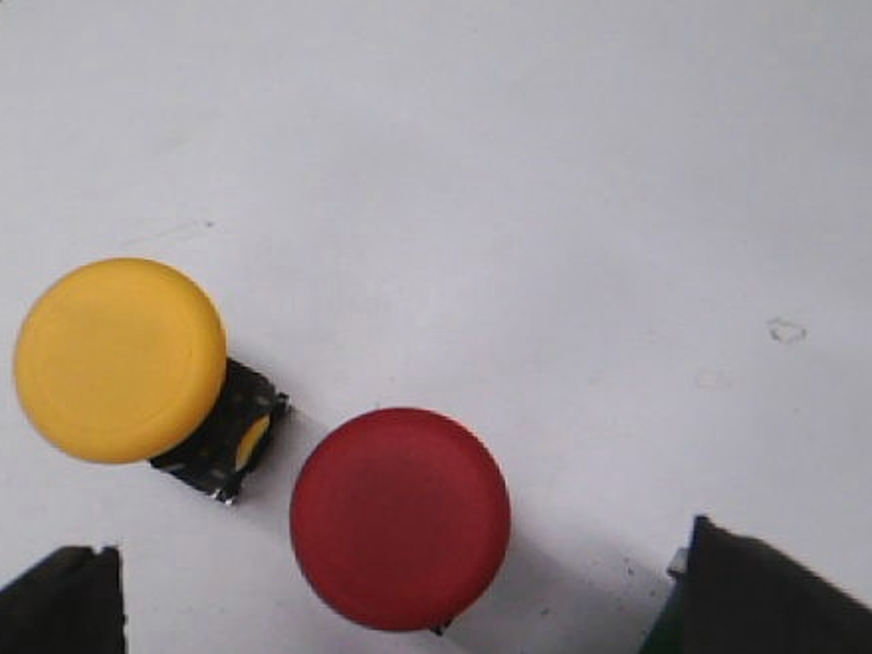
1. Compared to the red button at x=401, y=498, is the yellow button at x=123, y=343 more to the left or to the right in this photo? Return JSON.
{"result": "left"}
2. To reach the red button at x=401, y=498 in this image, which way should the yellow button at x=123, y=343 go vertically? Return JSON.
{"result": "down"}
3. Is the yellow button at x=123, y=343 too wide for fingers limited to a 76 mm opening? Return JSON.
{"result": false}
